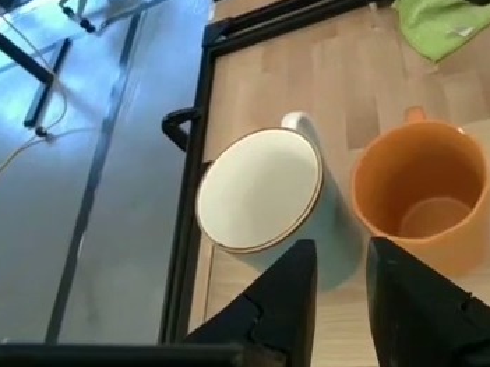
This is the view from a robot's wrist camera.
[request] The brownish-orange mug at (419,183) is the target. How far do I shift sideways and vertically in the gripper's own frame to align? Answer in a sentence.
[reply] Move the gripper 79 mm to the right and 66 mm down.
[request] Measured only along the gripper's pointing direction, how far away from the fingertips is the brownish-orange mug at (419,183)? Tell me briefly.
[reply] About 226 mm along the axis.
